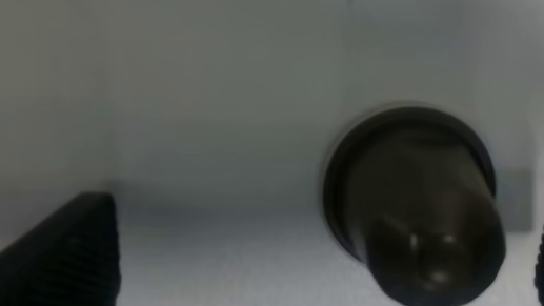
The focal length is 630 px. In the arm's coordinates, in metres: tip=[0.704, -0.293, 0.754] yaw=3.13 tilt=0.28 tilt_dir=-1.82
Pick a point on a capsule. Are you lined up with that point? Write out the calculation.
Capsule: pixel (416, 209)
Spot straight below the gripper: (335, 233)
Gap right in the picture ~ 0.010 m
Gap up in the picture ~ 0.013 m
Picture right, in the arm's axes = (cos(yaw), sin(yaw)) = (cos(3.13), sin(3.13)) = (-1.000, 0.012)
Picture up, in the arm's axes = (-sin(yaw), cos(yaw)) = (-0.012, -1.000)
Move = gap right * picture right + gap up * picture up = 0.010 * (-1.000, 0.012) + 0.013 * (-0.012, -1.000) = (-0.010, -0.013) m
New position = tip + move = (0.704, -0.293) + (-0.010, -0.013) = (0.694, -0.306) m
Length of the move = sqrt((-0.010)**2 + (-0.013)**2) = 0.016 m
Lined up (within 0.02 m)? 0.016 < 0.02, so yes
